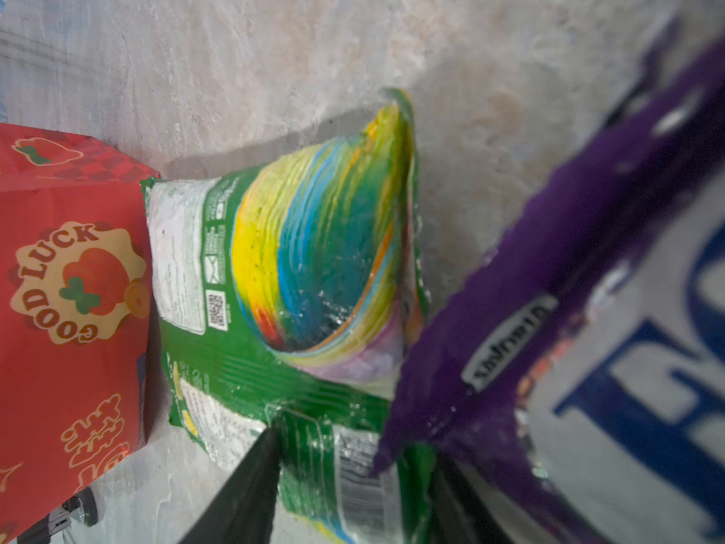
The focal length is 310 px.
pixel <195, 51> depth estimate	14 centimeters
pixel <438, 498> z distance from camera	7 centimeters
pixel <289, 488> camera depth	7 centimeters
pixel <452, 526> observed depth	7 centimeters
